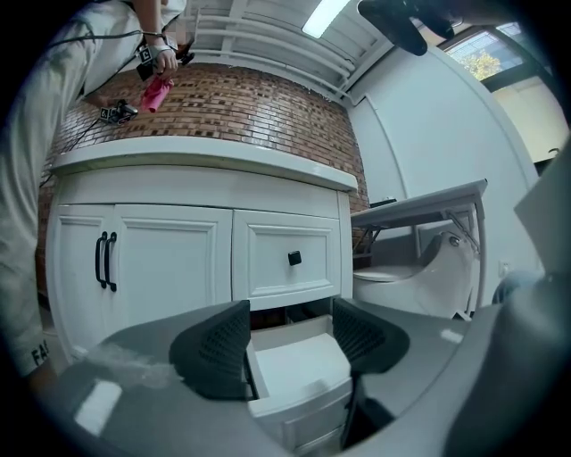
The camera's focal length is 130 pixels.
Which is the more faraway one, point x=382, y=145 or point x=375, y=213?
point x=382, y=145

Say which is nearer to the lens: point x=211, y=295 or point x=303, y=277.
point x=211, y=295

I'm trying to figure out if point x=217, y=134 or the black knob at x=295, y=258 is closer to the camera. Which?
black knob at x=295, y=258

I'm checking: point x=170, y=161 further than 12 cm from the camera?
yes

